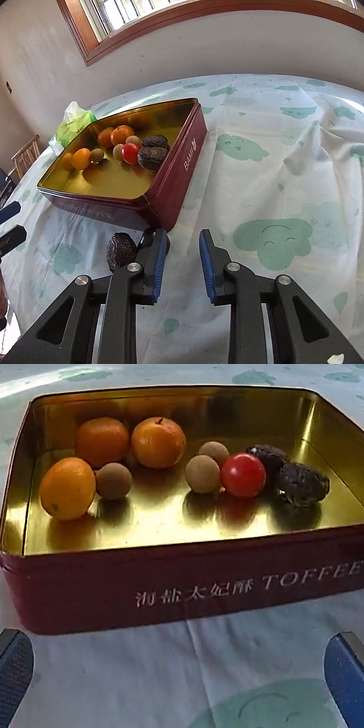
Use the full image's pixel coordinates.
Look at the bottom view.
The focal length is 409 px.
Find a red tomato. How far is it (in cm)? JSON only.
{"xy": [243, 474], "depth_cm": 26.7}
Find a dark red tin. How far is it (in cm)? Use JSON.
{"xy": [216, 584], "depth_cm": 18.5}
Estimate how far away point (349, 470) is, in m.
0.29
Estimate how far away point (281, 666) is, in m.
0.18
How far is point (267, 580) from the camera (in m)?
0.19
